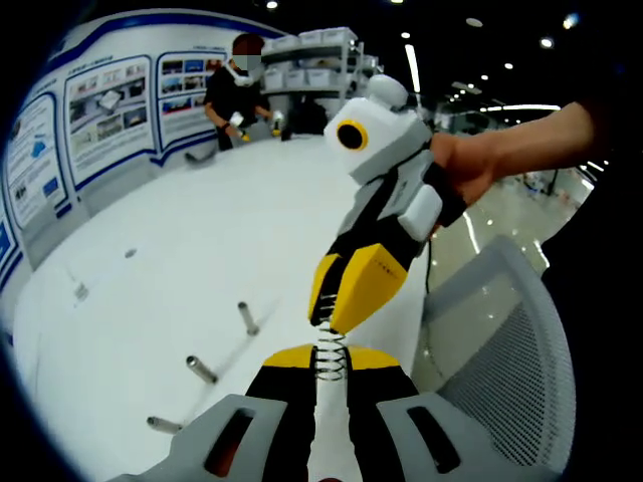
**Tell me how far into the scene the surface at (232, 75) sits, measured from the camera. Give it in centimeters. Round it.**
Approx. 95 cm.

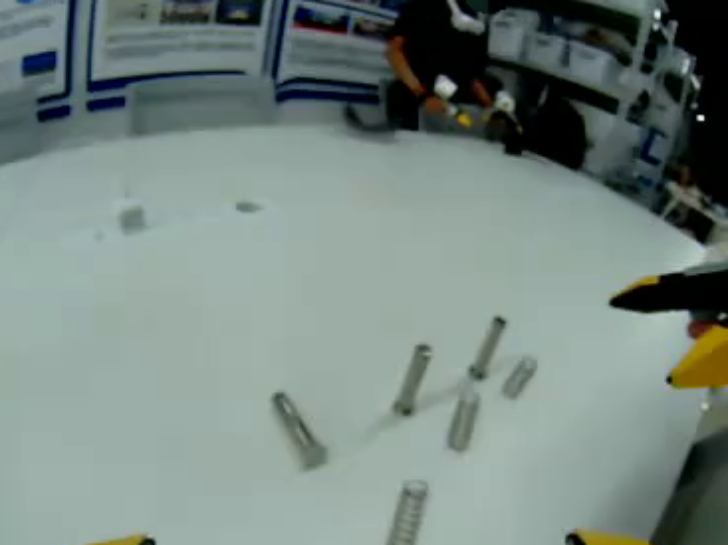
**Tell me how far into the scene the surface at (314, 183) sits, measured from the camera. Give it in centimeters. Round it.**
Approx. 72 cm.

